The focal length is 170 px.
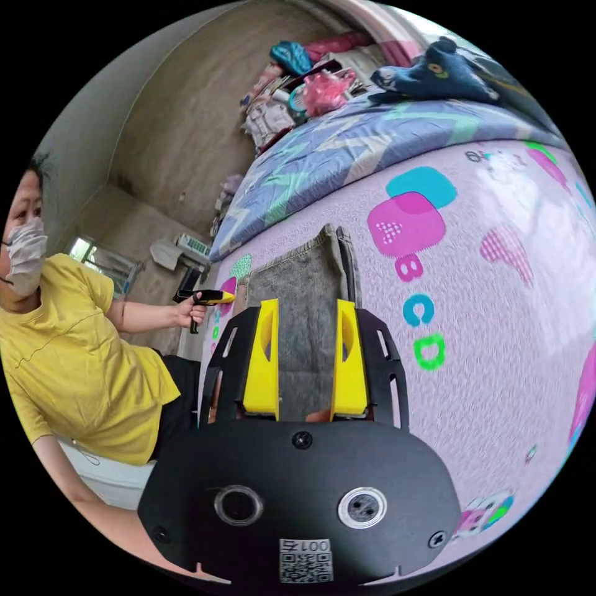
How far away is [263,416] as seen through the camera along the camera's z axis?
0.193 feet

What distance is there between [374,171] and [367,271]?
271 millimetres

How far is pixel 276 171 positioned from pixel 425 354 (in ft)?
2.458

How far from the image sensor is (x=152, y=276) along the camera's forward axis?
93.94 inches

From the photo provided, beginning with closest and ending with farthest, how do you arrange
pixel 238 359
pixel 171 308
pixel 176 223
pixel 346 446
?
1. pixel 346 446
2. pixel 238 359
3. pixel 171 308
4. pixel 176 223

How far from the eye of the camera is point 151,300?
90.80 inches

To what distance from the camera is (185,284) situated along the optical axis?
1.510ft

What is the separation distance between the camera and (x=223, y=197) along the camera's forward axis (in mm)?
2418

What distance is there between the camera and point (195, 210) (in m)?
2.762

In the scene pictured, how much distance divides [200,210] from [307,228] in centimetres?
349.2

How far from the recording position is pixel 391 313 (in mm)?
219

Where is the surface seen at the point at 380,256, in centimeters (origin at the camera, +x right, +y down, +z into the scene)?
(12.8, -7.7, 25.6)

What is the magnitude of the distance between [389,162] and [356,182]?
9.5 centimetres

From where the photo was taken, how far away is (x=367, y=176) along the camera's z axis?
33.2 cm

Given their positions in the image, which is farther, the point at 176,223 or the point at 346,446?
the point at 176,223

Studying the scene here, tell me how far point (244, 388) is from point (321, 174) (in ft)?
1.542

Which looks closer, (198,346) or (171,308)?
(171,308)

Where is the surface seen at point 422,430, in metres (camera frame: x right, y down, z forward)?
(0.143, 0.147, 0.141)

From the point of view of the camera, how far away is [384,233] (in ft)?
0.862

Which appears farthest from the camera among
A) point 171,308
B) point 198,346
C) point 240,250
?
point 198,346

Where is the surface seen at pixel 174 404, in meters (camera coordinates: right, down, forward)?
(-0.386, 0.306, 0.403)

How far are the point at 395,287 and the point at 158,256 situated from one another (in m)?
3.270
